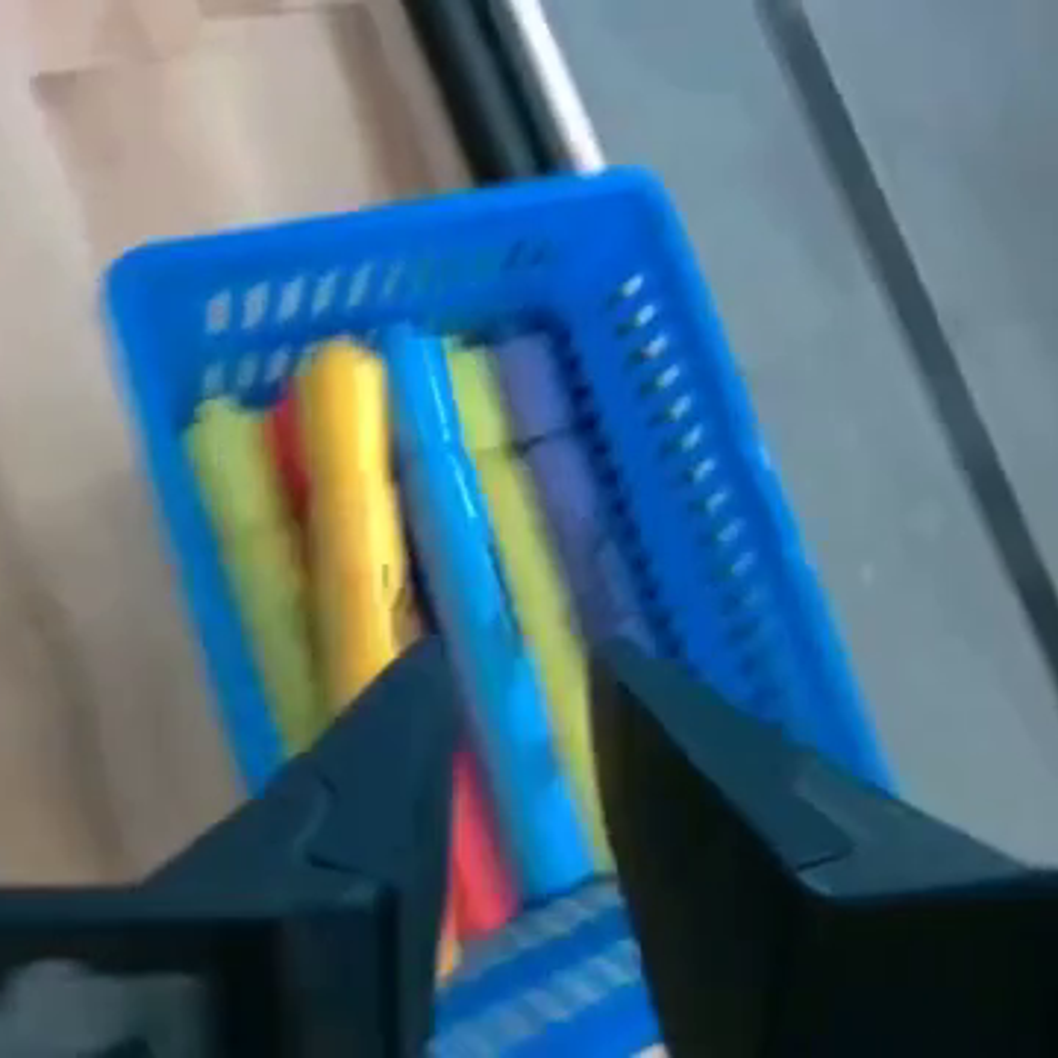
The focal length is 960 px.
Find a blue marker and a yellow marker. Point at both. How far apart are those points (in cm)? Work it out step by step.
Blue marker: at (542, 821), depth ≈ 19.2 cm
Yellow marker: at (227, 445), depth ≈ 19.1 cm
Gap across the image ≈ 9.8 cm
Depth gap = 19.2 - 19.1 = 0.1 cm
Straight-line distance = sqrt(gap across the image^2 + depth gap^2) = sqrt(9.8^2 + 0.1^2) = 9.8 cm
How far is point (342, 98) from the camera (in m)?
0.239
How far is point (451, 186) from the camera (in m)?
0.244
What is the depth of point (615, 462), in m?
0.218
